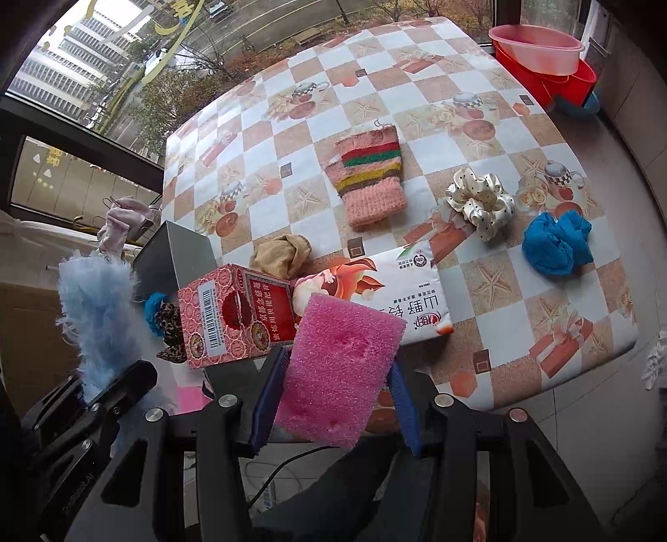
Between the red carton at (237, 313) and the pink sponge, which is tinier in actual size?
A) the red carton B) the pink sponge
B
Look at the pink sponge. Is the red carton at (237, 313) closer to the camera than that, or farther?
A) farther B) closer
A
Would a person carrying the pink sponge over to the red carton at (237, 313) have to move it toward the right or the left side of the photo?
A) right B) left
B
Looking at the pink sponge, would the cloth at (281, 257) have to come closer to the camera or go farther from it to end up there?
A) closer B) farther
A
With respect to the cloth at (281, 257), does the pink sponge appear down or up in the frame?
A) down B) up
A
